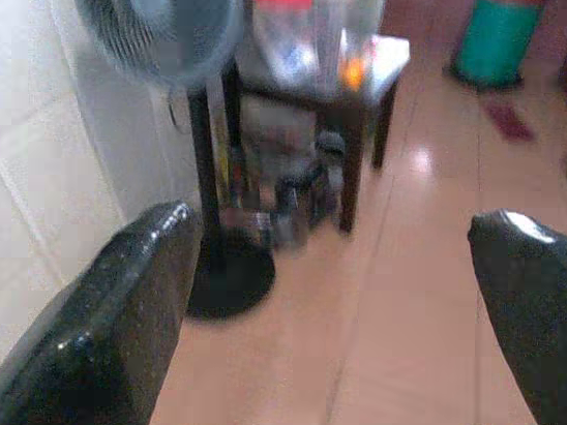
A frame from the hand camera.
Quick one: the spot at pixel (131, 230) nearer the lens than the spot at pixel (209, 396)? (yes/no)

yes

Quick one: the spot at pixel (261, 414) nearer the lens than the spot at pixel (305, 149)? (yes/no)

yes

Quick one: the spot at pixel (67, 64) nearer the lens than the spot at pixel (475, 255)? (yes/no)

no

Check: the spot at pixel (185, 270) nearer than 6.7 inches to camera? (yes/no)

yes

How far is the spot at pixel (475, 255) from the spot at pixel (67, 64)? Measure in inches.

approx. 31.0 inches

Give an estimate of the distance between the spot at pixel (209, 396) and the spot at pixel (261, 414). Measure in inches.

approx. 4.4 inches

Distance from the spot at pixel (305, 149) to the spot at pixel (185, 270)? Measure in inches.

approx. 44.5 inches

